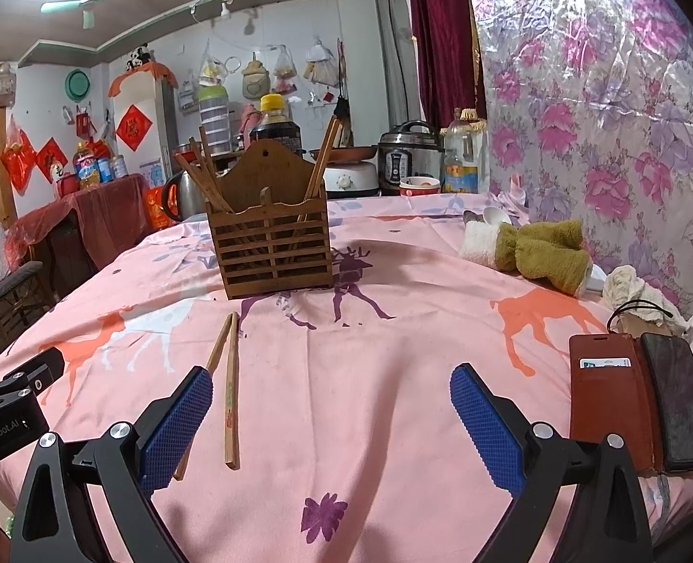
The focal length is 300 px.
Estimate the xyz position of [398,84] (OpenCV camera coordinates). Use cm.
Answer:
(44.7, -161.3, 202.3)

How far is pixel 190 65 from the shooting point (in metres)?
1.939

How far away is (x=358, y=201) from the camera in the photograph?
75.4 centimetres

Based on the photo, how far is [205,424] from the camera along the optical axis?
0.191 meters

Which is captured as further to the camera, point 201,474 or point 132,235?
point 132,235

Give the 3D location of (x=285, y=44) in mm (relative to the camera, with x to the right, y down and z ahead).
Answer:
(-505, -2089, 1952)

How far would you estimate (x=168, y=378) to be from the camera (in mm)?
236

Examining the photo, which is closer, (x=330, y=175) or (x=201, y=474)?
(x=201, y=474)

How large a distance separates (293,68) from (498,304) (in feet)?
8.696

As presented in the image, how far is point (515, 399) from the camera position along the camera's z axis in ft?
0.627

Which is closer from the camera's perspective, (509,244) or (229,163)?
(509,244)

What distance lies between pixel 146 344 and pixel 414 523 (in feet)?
1.059

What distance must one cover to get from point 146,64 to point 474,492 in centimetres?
306.6

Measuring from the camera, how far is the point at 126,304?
36.6 centimetres

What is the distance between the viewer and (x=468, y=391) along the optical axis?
0.313 ft

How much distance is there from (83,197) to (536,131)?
207.8 centimetres

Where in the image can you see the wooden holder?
(274, 251)

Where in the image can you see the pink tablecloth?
(404, 362)

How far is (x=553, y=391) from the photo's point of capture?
0.188 metres
